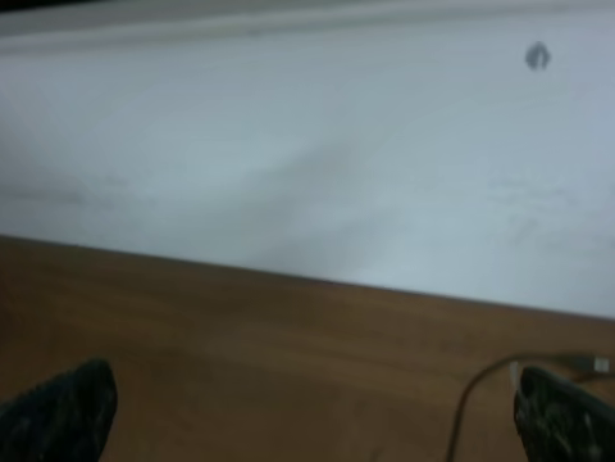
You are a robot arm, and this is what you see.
What's the depth to the spot at (483, 100)?
(a) 35.5cm
(b) 155.7cm
(c) 74.3cm
(d) 16.9cm
(a)
Can you tell how far the spot at (185, 123) is from the camera?
(a) 82.7cm
(b) 48.8cm
(b)
distance camera the spot at (306, 190)
(a) 50.3cm
(b) 23.6cm
(a)
